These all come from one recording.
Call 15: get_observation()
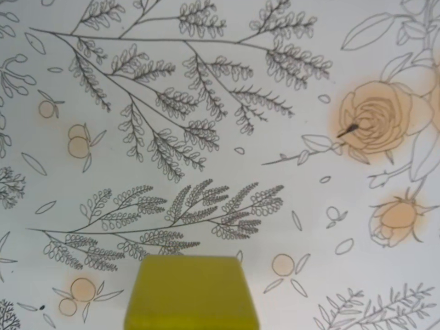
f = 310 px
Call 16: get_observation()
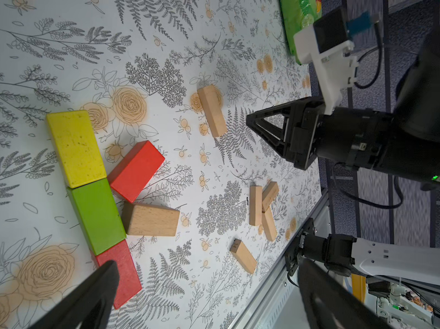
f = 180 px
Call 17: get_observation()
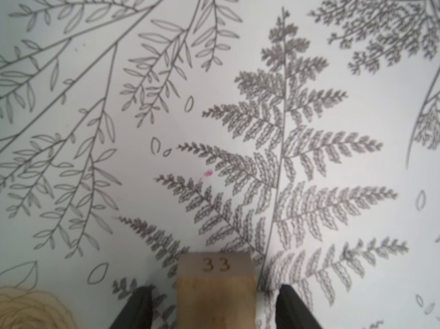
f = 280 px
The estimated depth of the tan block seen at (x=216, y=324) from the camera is 3.5 inches.
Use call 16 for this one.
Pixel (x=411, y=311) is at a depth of 43.2 inches.
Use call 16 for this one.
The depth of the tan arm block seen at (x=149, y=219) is 7.8 inches.
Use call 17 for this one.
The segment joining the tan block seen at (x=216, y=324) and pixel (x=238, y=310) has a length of 0.3 inches.
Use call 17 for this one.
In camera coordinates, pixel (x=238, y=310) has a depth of 3.5 inches.
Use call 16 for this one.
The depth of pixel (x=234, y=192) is 13.8 inches.
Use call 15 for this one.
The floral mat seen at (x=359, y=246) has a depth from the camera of 5.2 inches.
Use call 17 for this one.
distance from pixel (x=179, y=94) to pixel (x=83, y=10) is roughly 1.5 inches
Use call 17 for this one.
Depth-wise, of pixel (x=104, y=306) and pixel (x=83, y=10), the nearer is pixel (x=83, y=10).
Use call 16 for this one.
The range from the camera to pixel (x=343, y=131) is 8.1 inches.
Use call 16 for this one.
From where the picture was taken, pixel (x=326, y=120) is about 8.5 inches away.
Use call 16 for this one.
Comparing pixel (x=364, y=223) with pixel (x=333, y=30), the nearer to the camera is pixel (x=333, y=30).
